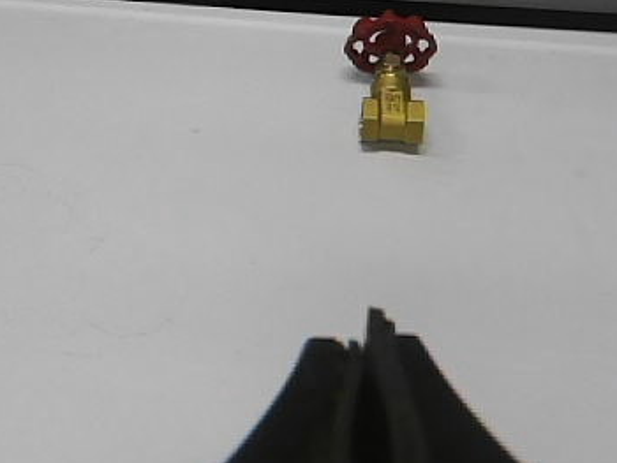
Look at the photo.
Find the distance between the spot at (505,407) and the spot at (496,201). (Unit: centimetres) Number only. 12.1
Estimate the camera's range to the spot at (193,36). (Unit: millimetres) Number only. 529
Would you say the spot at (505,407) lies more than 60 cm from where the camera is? no
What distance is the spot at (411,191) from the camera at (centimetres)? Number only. 45.2
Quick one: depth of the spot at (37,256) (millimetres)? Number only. 413
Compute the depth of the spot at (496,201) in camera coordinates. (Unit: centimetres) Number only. 44.8
